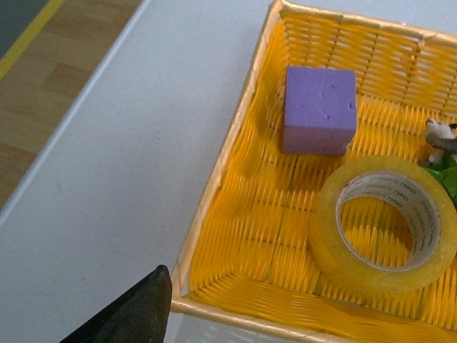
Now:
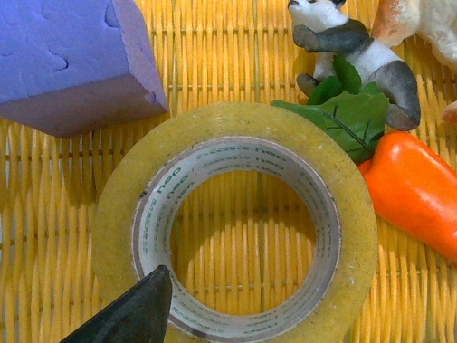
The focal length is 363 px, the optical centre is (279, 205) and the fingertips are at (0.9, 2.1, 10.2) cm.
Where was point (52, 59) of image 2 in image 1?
[322, 114]
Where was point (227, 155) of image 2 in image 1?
[382, 183]
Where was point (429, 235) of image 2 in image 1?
out of view
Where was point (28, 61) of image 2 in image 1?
[311, 112]
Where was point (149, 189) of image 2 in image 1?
[350, 184]
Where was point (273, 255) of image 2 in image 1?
[384, 249]
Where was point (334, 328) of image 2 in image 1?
[429, 276]
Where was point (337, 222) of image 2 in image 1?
[439, 227]
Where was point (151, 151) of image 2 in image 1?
[354, 167]
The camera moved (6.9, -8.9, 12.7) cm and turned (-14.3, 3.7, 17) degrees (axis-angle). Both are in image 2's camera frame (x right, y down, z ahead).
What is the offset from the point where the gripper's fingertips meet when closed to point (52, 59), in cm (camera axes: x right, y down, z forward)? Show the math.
In image 1: (322, 114)
Lens distortion: small
Corrected for the turn = (322, 114) rotated by (14.3, -3.7, -17) degrees = (256, 4)
Disparity in x = 256 - 52 = 204 px
Pixels from centre = 256 - 279 = -23 px
Depth = (focal length * move right - pixels from centre * move ahead) / disparity = (363 * 6.9 - (-23) * 12.7) / 204 = (2504.7 - (-292.1)) / 204 = 2796.8 / 204 = 13.7 cm
Right of the camera ≈ -8.7 cm
Down from the camera ≈ -5.6 cm
Offset = (right, down, depth) - fingertips = (-8.7, -5.6, 13.7) - (0.9, 2.1, 10.2) = (-9.6, -7.7, 3.5) cm
Between the fingers? no
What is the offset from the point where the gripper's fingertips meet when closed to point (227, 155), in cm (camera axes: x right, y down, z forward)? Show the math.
In image 1: (382, 183)
Lens distortion: small
Corrected for the turn = (382, 183) rotated by (14.3, -3.7, -17) degrees = (337, 63)
Disparity in x = 337 - 227 = 110 px
Pixels from centre = 337 - 279 = 58 px
Depth = (focal length * move right - pixels from centre * move ahead) / disparity = (363 * 6.9 - 58 * 12.7) / 110 = (2504.7 - 736.6) / 110 = 1768.1 / 110 = 16.1 cm
Right of the camera = (x - centre x) * depth / focal length = (227 - 279) * 16.1 / 363 = -2.3 cm
Down from the camera = (y - centre y) * depth / focal length = (155 - 205) * 16.1 / 363 = -2.2 cm
Offset = (right, down, depth) - fingertips = (-2.3, -2.2, 16.1) - (0.9, 2.1, 10.2) = (-3.2, -4.3, 5.9) cm
Between the fingers? no
